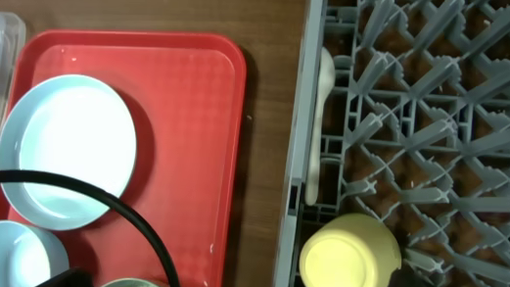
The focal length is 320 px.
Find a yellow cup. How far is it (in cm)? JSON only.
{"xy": [350, 258], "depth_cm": 22.7}
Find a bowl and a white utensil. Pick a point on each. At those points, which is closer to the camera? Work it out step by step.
Bowl: pixel (13, 256), depth ~ 38.3 cm
White utensil: pixel (313, 193), depth ~ 31.2 cm
Compare the depths: 31.2 < 38.3
Closer: white utensil
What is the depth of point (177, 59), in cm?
37.9
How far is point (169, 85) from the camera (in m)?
0.377
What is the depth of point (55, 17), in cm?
42.0
